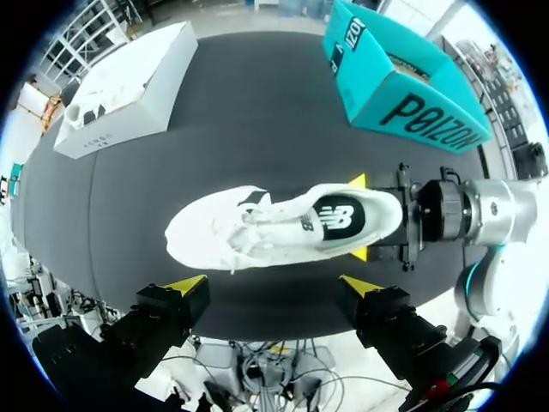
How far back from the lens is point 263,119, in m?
Depth: 0.280 m.
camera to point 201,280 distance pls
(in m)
It's roughly 0.094 m from the lens.
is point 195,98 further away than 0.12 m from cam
Yes
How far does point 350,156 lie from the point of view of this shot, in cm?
Estimated at 28.1 cm.
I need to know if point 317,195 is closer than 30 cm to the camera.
Yes
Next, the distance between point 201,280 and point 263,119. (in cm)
About 27.0 cm, straight-line.
